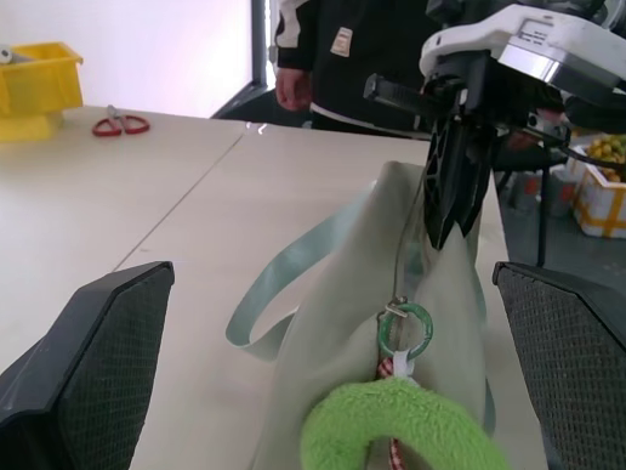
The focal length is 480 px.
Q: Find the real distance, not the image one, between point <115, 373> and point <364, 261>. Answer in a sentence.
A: From point <115, 373> to point <364, 261> it is 170 mm.
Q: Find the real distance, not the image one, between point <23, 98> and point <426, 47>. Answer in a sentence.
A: From point <23, 98> to point <426, 47> it is 672 mm.
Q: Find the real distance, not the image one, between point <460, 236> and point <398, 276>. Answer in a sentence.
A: From point <460, 236> to point <398, 276> it is 38 mm.
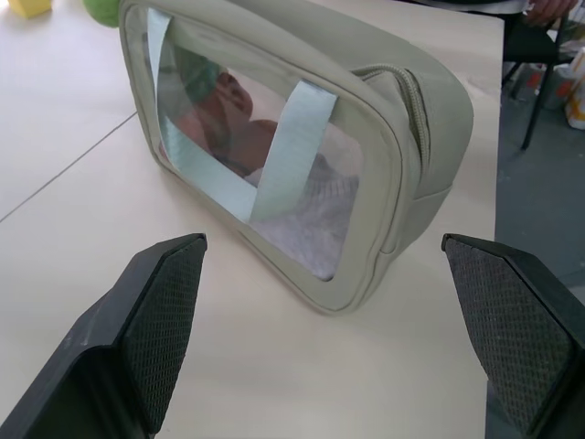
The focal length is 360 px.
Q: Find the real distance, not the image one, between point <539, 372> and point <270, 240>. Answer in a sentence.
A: From point <539, 372> to point <270, 240> it is 211 mm.
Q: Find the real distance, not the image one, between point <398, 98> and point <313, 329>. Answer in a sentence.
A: From point <398, 98> to point <313, 329> it is 153 mm.
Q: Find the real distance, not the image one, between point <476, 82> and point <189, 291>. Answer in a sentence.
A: From point <476, 82> to point <189, 291> it is 534 mm.
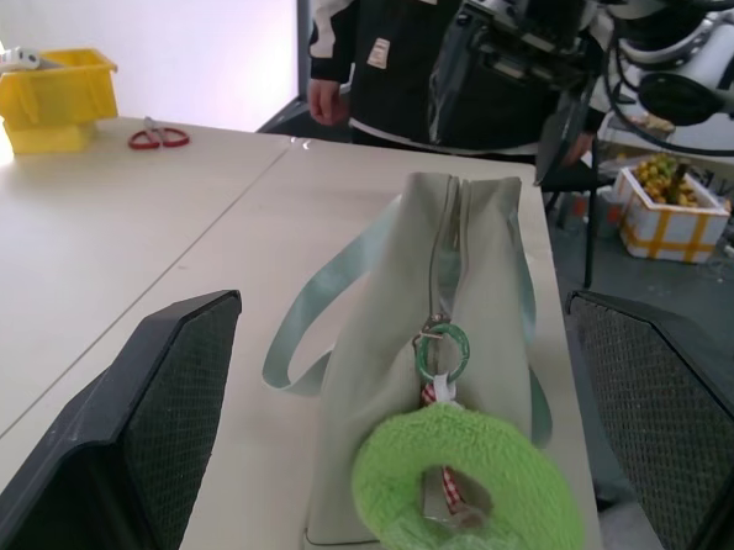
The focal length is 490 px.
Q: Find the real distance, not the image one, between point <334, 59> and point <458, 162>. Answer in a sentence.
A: From point <334, 59> to point <458, 162> it is 287 mm.
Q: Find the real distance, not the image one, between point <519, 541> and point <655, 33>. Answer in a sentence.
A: From point <519, 541> to point <655, 33> it is 371 mm.
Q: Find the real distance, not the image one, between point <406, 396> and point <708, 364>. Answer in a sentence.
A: From point <406, 396> to point <708, 364> it is 129 mm.
